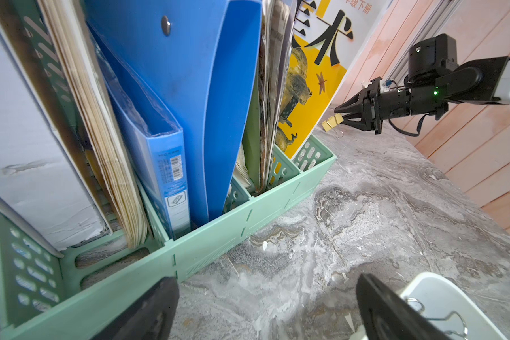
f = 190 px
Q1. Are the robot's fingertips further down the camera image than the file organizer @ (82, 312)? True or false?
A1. False

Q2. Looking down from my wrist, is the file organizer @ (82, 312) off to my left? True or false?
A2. True

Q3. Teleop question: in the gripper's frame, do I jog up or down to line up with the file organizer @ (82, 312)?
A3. Down

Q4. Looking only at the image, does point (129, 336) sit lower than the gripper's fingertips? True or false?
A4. True

